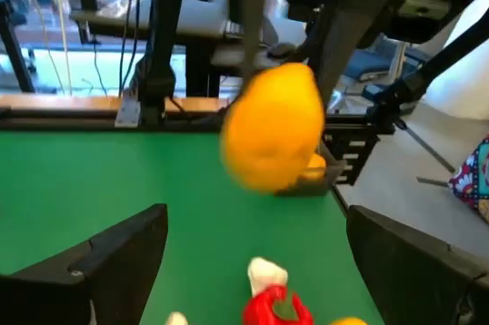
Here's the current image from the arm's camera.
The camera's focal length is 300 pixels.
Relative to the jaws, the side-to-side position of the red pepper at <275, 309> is 3.7 centimeters right.
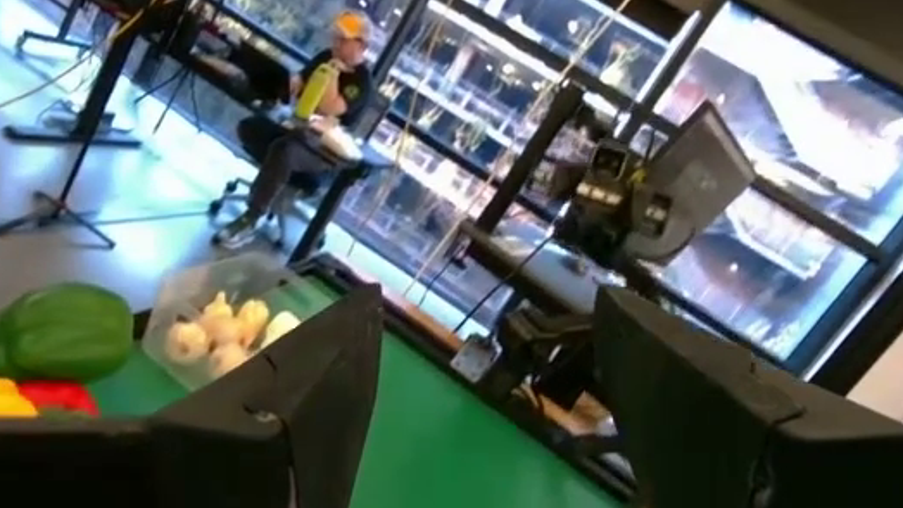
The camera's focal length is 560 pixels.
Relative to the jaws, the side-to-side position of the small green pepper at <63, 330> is 26.9 centimeters left.
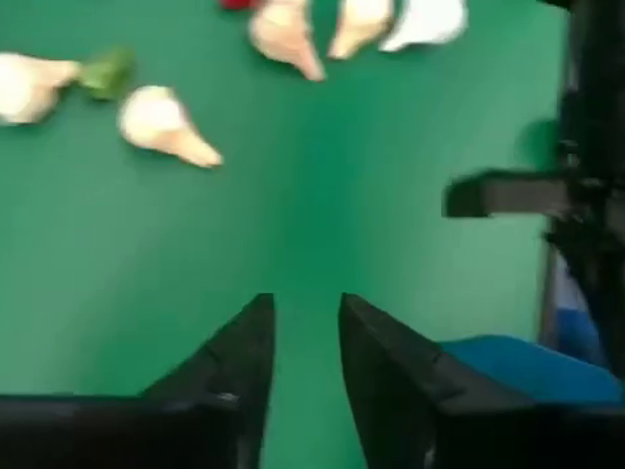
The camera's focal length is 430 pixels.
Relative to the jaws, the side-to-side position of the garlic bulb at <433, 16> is 13.4 centimeters right.
